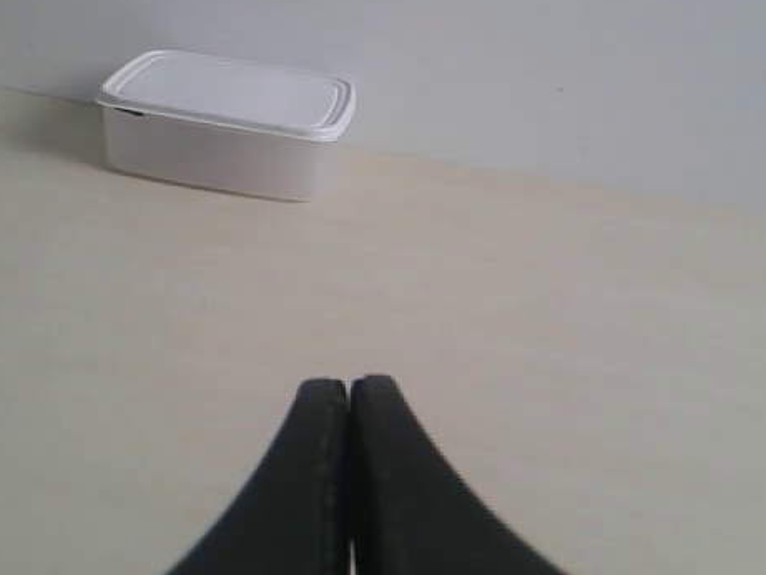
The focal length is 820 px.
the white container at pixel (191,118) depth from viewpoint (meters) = 0.597
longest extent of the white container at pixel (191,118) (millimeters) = 176
